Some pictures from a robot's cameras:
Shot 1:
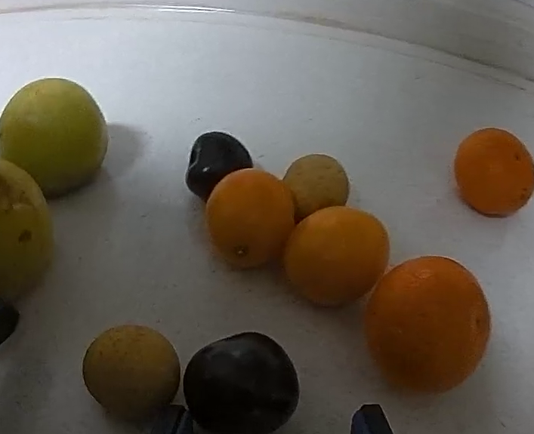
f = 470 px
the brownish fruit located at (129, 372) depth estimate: 4.3 inches
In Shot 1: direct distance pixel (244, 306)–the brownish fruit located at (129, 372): 2.0 inches
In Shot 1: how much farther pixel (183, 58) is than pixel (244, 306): 5.1 inches
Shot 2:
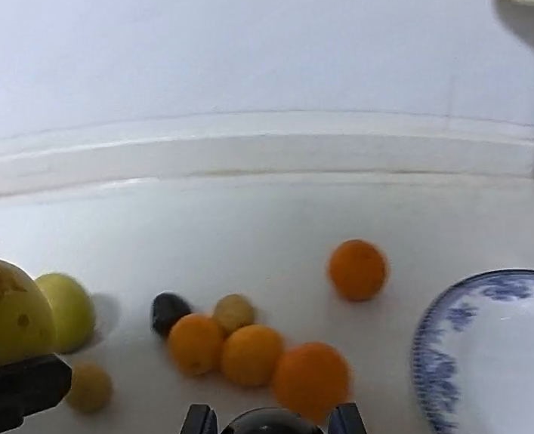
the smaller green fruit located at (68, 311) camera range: 9.7 inches
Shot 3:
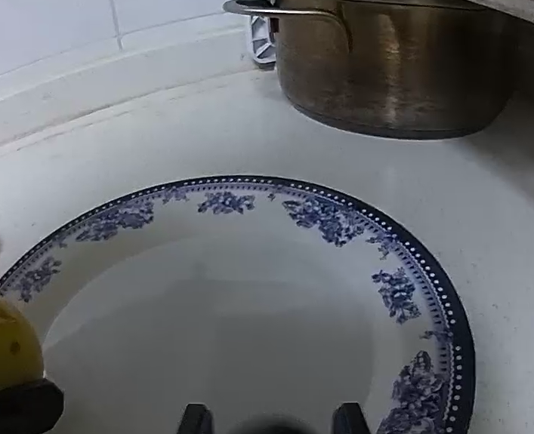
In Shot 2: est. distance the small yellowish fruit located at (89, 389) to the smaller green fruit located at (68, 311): 2.1 inches
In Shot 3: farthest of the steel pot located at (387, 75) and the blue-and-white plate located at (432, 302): the steel pot
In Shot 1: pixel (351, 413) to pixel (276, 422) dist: 1.2 inches
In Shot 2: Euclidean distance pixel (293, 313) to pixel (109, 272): 5.6 inches
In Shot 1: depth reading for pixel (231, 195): 6.0 inches
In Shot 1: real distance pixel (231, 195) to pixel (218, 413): 2.9 inches
